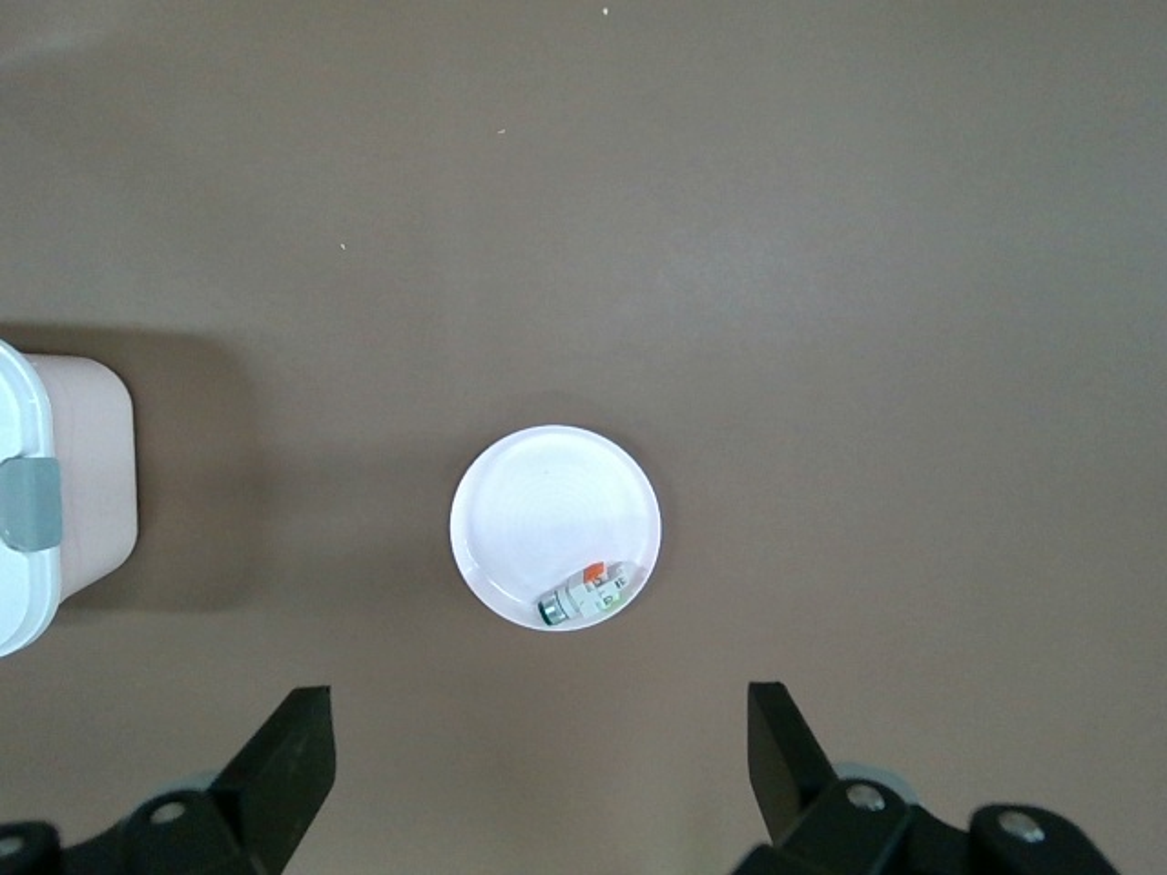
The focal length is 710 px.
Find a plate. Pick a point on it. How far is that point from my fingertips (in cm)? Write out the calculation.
Where the fingertips would meet: at (541, 697), depth ≈ 16.4 cm
Plate: at (553, 502), depth ≈ 63.0 cm
Forward = object depth - fingertip depth = 63.0 - 16.4 = 46.6 cm
Right of the fingertips ≈ -2.0 cm
Down from the fingertips ≈ -0.5 cm
Straight-line distance = √(forward² + right² + down²) = √(46.6² + (-2.0)² + (-0.5)²) = 46.6 cm
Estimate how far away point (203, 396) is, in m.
0.629
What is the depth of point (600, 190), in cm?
59.8
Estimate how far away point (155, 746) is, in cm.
67.4
